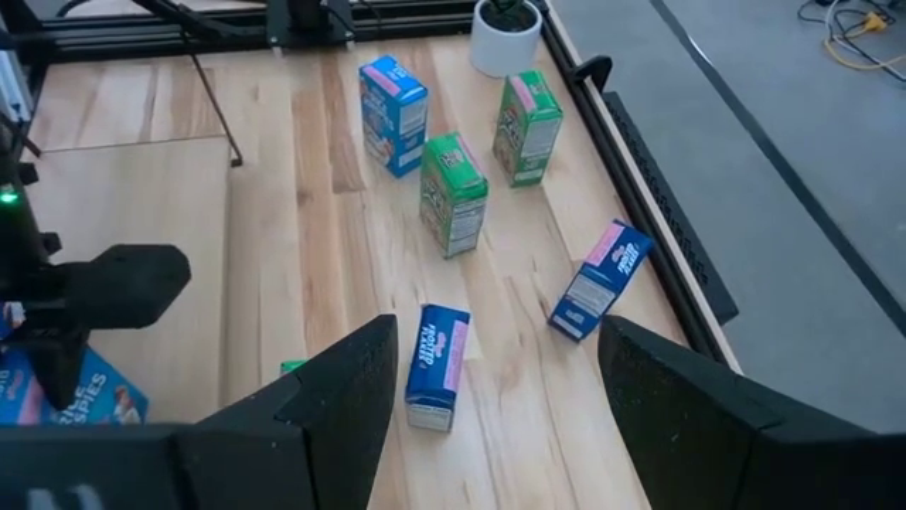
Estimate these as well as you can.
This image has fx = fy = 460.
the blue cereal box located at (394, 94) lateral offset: left 8.1 centimeters
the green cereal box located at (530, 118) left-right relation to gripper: right
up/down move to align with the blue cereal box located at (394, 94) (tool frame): up 4.8 centimeters
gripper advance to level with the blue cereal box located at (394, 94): 42.4 centimeters
